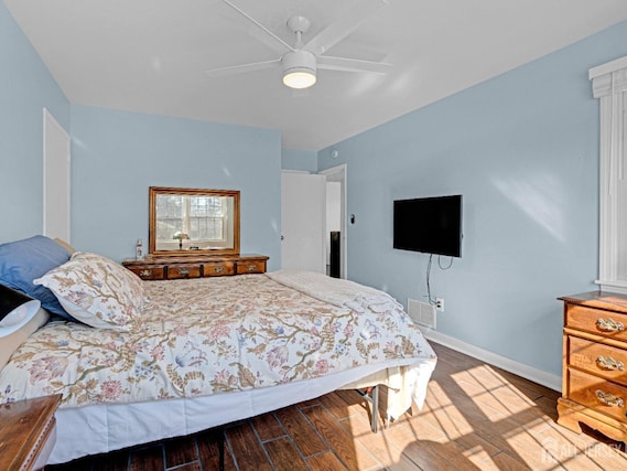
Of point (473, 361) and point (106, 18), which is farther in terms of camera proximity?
point (473, 361)

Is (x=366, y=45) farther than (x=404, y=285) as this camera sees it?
No

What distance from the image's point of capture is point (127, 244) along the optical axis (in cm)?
399

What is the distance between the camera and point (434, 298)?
3736 mm

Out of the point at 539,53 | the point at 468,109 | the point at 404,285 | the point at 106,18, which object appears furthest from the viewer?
the point at 404,285

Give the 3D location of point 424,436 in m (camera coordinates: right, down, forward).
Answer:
(0.65, 1.17, 2.03)

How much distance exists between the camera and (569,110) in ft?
8.60

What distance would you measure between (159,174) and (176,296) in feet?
7.78

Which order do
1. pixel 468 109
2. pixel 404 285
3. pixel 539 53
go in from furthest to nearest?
pixel 404 285
pixel 468 109
pixel 539 53

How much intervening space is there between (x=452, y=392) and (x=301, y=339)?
1.49 metres

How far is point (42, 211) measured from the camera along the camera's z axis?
2.74 m

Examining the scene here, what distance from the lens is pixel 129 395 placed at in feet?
4.66

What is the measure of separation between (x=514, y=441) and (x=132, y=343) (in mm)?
2114

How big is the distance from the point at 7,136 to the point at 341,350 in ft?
7.77

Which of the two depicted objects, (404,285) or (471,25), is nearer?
(471,25)

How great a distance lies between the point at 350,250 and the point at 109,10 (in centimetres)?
391

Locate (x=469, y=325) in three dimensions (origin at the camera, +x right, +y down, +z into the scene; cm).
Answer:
(151, 87, 337)

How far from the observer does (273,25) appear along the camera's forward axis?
7.41 ft

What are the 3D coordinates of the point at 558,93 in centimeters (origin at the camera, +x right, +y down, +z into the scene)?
(187, -109, 269)

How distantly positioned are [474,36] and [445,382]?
257 cm

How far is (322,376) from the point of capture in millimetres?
1825

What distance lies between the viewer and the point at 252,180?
15.3ft

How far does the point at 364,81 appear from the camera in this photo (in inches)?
125
